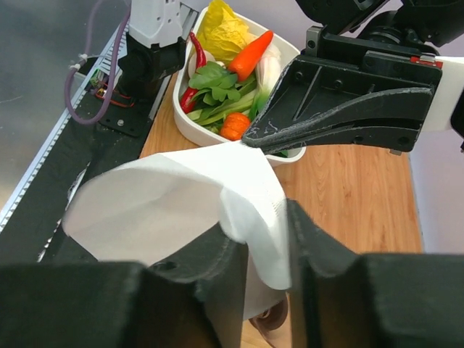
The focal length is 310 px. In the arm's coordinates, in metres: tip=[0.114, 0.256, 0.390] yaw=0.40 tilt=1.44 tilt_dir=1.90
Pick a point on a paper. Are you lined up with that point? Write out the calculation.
Paper: at (141, 210)
Where the gripper would land if lowered straight down: (254, 209)
Error right in the picture ≈ -0.047 m
Error up in the picture ≈ -0.002 m
Picture right, in the arm's axes = (cos(yaw), sin(yaw)) = (cos(0.40), sin(0.40)) = (0.921, 0.389)
Picture up, in the arm's axes = (-sin(yaw), cos(yaw)) = (-0.389, 0.921)
Move = error right × picture right + error up × picture up = -0.047 × (0.921, 0.389) + (-0.002) × (-0.389, 0.921) = (-0.043, -0.020) m
Goal = tip + move = (0.114, 0.256) + (-0.043, -0.020) = (0.071, 0.236) m
Length of the move = √((-0.043)² + (-0.020)²) = 0.047 m
Lined up (within 0.02 m)? 0.047 ≥ 0.02, so no
